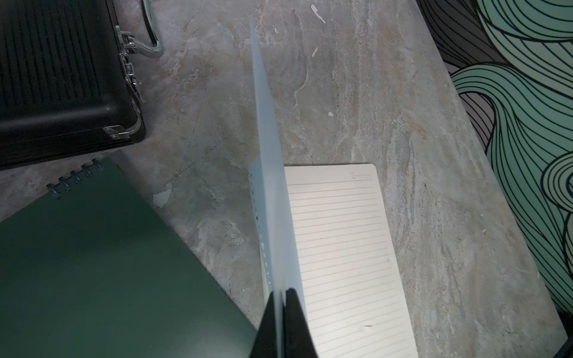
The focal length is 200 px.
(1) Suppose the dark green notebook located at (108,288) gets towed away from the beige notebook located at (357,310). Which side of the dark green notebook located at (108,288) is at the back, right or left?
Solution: Right.
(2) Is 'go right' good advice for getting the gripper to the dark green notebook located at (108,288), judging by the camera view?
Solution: No.
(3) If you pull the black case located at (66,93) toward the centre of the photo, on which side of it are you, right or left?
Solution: Right.
